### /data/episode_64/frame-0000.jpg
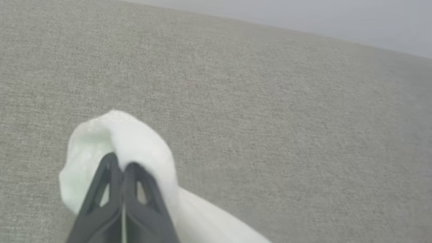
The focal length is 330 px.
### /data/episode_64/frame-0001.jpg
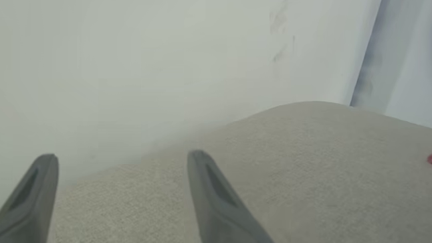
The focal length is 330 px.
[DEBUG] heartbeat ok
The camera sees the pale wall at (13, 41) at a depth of 33.1 cm.
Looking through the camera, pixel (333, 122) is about 46.8 cm away.
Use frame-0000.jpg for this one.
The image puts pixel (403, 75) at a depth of 40.3 cm.
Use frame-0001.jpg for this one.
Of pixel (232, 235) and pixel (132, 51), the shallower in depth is pixel (232, 235).
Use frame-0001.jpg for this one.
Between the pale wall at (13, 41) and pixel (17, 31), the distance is 1.1 cm.
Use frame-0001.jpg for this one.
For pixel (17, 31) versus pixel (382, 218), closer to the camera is pixel (382, 218).
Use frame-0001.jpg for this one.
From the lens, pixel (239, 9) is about 61.1 cm away.
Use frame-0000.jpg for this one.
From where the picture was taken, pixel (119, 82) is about 23.5 cm away.
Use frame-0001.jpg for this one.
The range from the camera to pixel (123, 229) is 22.3 cm.
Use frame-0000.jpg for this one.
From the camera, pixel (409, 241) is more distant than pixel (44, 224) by 7.5 cm.
